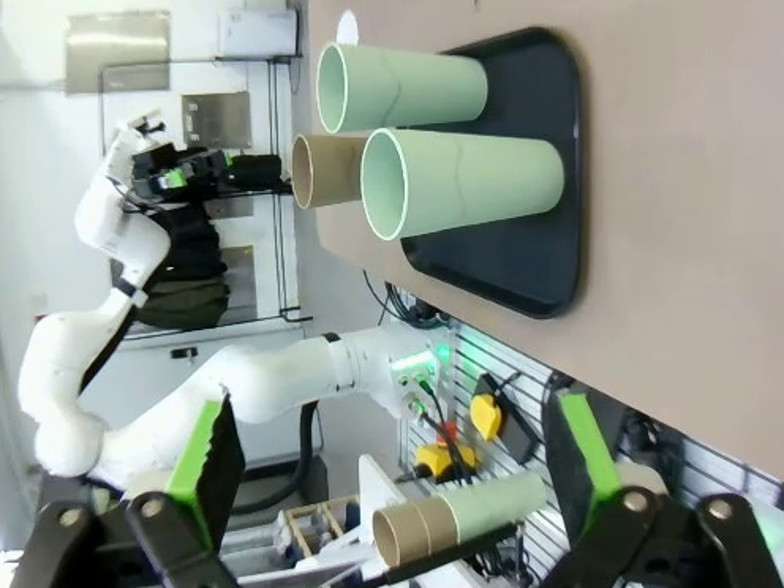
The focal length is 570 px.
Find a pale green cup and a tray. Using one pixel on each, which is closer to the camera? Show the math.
Pale green cup: at (427, 180), depth ≈ 41.0 cm
Tray: at (514, 263), depth ≈ 55.8 cm
Compare the depths: 41.0 < 55.8
Answer: pale green cup
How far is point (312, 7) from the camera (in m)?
1.05
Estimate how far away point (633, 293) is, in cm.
41.7
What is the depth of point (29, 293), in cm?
377.5
